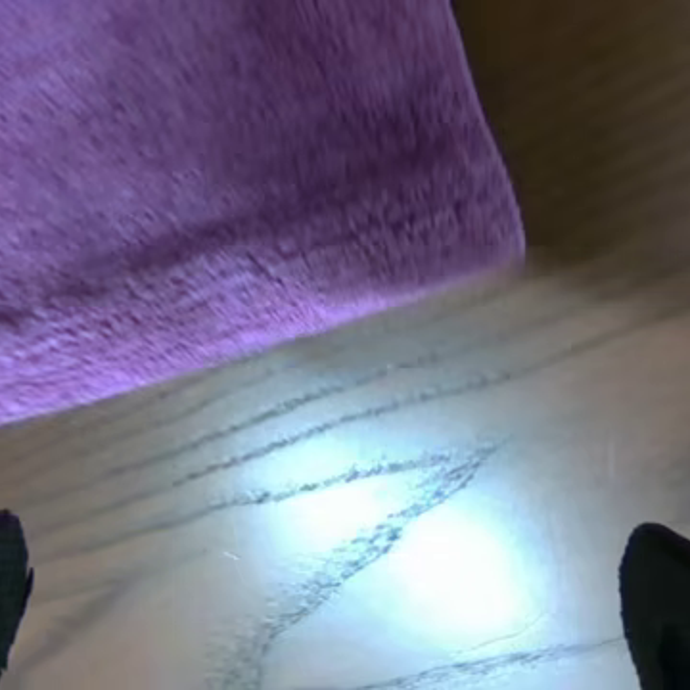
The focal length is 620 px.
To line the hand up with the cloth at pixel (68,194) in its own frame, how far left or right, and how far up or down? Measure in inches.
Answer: 2.3in to the left, 1.7in up
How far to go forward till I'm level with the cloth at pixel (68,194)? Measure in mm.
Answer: 73mm
